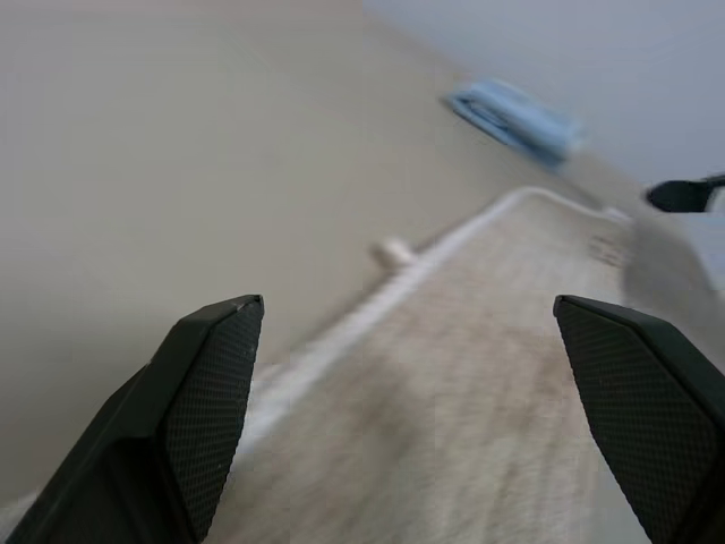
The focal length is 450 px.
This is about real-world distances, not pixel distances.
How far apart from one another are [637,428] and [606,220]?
1.744ft

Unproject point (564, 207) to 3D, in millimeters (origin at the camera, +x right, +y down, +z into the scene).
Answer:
(227, -77, 500)

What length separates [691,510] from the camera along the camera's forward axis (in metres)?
0.061

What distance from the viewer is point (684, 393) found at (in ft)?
0.205

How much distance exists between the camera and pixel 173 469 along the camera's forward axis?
60 mm

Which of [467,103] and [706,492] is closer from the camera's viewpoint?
[706,492]

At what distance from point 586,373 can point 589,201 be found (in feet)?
1.797

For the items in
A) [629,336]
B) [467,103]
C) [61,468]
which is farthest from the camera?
[467,103]

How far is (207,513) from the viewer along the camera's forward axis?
0.070m

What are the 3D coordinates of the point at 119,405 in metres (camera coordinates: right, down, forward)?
(-0.034, 0.018, 0.062)

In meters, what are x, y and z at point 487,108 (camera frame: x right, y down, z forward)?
(0.164, -0.222, 0.585)

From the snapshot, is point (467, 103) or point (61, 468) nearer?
point (61, 468)

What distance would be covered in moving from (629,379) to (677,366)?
0.011 meters

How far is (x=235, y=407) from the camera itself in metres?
0.085

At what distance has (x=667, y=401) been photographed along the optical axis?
0.066 meters

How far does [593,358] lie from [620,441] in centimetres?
1.7

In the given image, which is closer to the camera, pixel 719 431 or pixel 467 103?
pixel 719 431

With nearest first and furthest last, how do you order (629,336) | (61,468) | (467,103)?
(61,468) < (629,336) < (467,103)

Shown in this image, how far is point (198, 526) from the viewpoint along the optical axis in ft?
0.220

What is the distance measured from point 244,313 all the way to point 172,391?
32mm

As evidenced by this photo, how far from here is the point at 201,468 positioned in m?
0.068

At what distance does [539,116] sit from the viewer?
0.584 metres

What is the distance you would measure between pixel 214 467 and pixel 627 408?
2.78 inches
